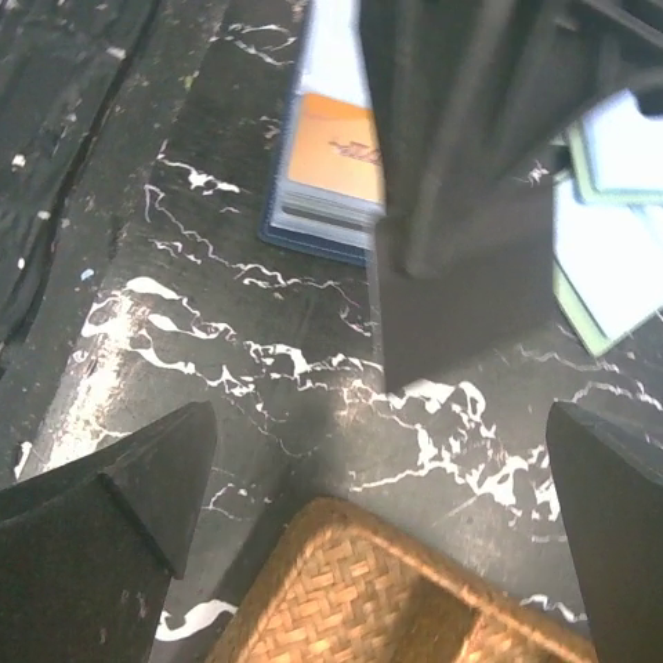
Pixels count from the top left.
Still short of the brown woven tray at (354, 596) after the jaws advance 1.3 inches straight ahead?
Nope.
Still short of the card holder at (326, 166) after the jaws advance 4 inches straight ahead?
Yep.
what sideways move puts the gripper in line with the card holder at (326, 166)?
Left 2.2 centimeters.
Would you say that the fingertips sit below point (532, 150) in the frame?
Yep.
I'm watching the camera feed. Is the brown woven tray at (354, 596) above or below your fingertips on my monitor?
Below.
